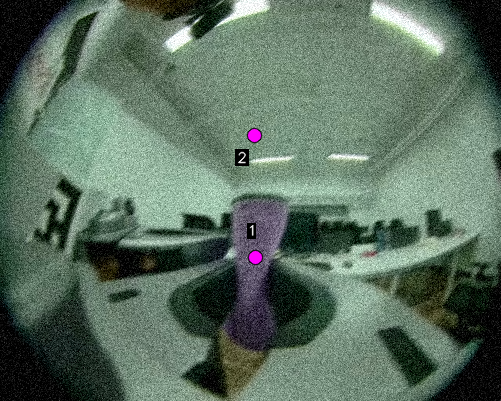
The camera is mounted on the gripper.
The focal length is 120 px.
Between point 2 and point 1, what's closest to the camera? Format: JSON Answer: {"value": "point 1"}
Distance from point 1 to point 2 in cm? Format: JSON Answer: {"value_cm": 353.9}
